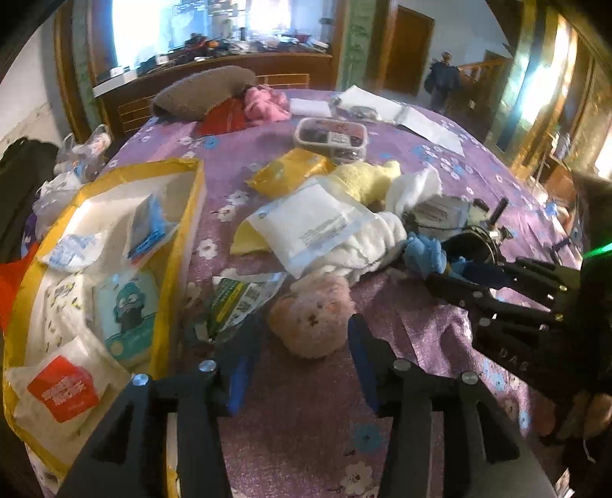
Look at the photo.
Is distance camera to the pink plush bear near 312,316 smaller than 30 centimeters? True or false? true
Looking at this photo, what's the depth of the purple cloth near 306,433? 11.8 centimeters
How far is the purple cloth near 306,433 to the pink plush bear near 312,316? 7.7 centimeters
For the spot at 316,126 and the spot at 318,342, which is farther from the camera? the spot at 316,126
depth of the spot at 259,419 12.1 centimeters
